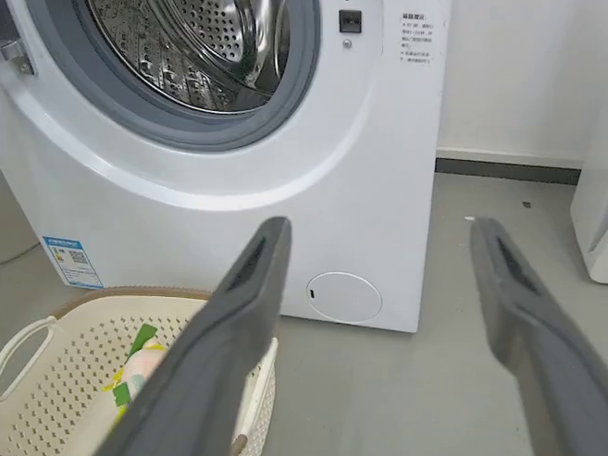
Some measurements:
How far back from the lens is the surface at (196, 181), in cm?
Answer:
The distance from the camera to the surface at (196, 181) is 62.6 cm.
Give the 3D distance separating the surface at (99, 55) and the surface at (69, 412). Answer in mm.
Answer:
The actual distance between the surface at (99, 55) and the surface at (69, 412) is close to 462 mm.
